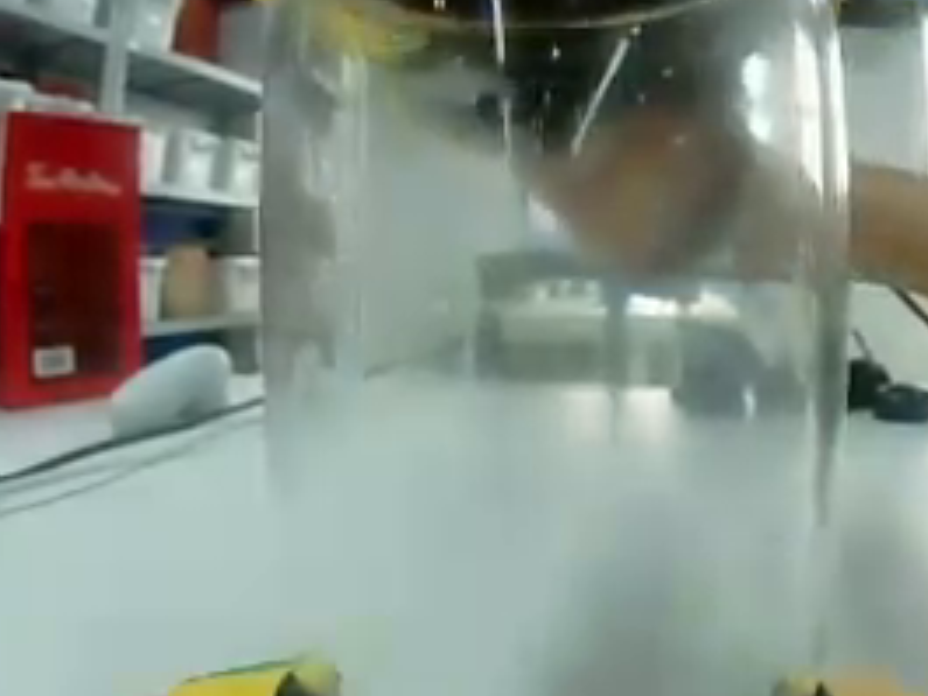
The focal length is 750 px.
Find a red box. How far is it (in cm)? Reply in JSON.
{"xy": [33, 253], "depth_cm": 52.8}
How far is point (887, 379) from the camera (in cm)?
54.6
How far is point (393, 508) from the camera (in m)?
0.074
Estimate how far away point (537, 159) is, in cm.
6.8
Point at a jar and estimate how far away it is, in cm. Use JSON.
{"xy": [555, 138], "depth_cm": 6.8}
